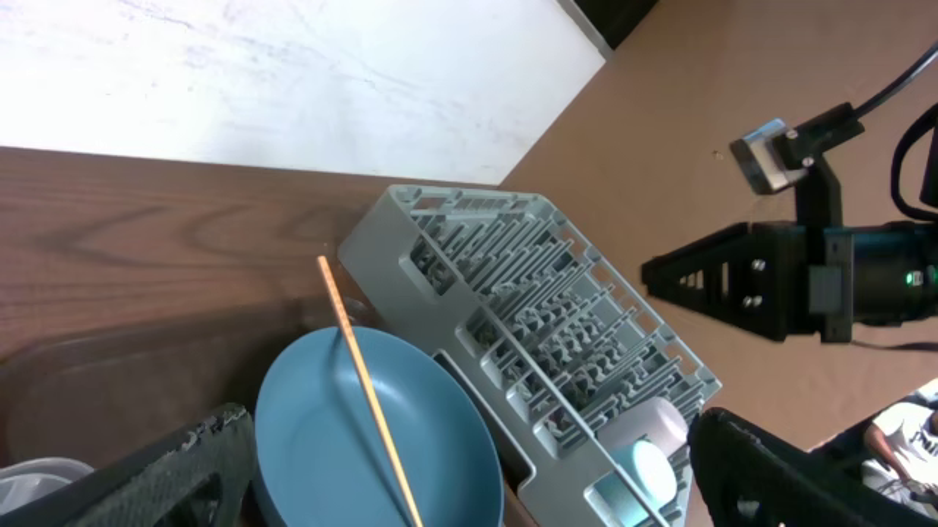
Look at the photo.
how much do i slide the jaws over and up or down so they're lined up on the blue plate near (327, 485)
[mm]

Left: 102 mm / down: 215 mm.

